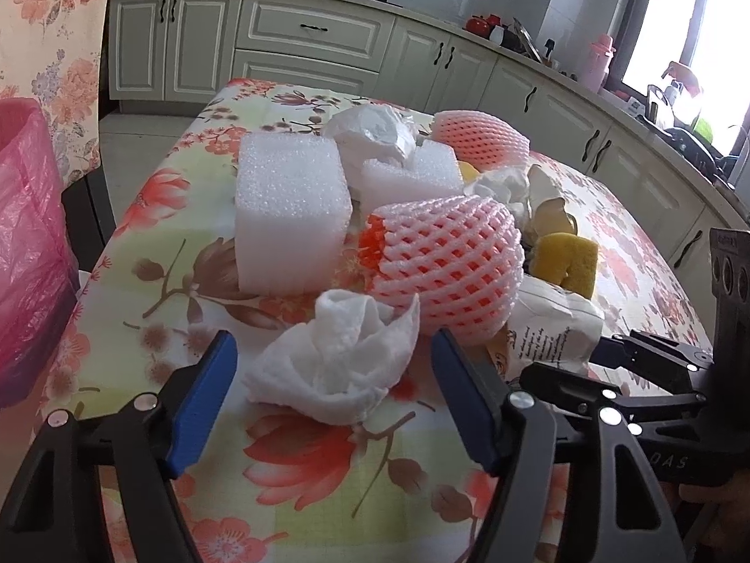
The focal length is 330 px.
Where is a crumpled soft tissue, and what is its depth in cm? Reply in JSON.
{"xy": [337, 355], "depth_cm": 11.5}
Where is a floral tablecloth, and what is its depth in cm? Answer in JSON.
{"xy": [316, 485], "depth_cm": 11.7}
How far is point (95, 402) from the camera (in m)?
0.113
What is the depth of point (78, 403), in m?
0.109
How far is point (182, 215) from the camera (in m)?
0.211
